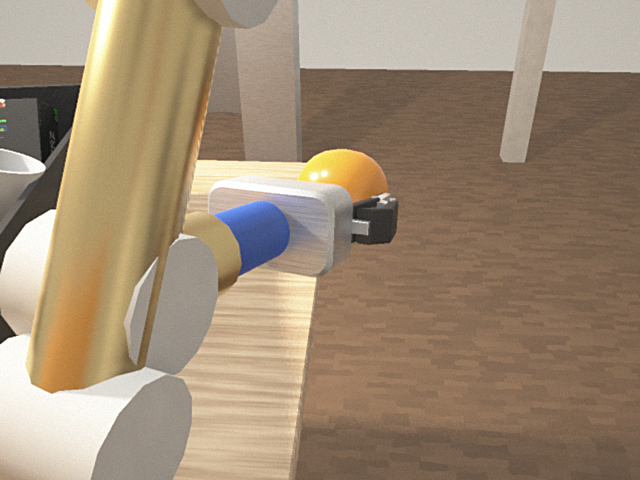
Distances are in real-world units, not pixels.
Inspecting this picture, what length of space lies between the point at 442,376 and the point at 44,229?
5.431 ft

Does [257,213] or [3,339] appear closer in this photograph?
[257,213]

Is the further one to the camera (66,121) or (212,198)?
(66,121)

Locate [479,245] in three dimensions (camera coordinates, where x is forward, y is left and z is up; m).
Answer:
(2.418, -0.681, -0.023)

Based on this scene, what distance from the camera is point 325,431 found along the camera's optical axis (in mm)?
1590

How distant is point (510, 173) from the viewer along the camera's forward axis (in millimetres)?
3031

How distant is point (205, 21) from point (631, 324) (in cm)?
211.2

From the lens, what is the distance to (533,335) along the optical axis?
192.7 cm

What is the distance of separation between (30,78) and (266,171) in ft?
14.947

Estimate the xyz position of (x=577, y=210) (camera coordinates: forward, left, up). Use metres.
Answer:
(2.676, -1.217, 0.139)

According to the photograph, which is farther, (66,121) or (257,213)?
(66,121)

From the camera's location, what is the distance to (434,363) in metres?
1.816

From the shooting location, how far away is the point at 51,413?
214 mm

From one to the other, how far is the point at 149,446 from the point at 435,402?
1.554 meters

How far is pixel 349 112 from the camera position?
3.888 meters

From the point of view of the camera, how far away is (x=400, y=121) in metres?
3.729

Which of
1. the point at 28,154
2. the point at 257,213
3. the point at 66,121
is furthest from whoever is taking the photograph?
the point at 66,121

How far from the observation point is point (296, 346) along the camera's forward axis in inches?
22.37

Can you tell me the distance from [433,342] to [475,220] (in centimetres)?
88.9

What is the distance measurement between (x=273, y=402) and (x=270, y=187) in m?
0.218

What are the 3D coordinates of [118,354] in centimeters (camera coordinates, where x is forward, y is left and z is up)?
(22.4, 8.0, -4.5)

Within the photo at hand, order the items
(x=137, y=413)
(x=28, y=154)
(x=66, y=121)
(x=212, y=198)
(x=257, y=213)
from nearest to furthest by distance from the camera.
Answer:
(x=137, y=413)
(x=257, y=213)
(x=212, y=198)
(x=28, y=154)
(x=66, y=121)

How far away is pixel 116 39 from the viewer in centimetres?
21.8
